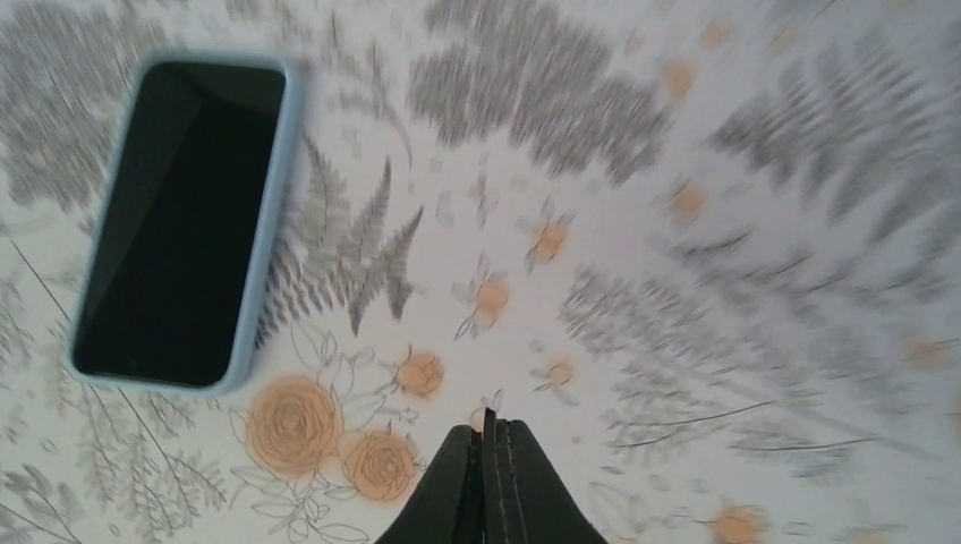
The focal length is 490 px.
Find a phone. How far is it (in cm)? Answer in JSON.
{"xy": [175, 282], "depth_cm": 20.2}
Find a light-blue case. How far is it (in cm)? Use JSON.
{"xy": [238, 59], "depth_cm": 21.8}
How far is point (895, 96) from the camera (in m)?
0.21
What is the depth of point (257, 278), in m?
0.20
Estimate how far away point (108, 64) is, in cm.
23.4
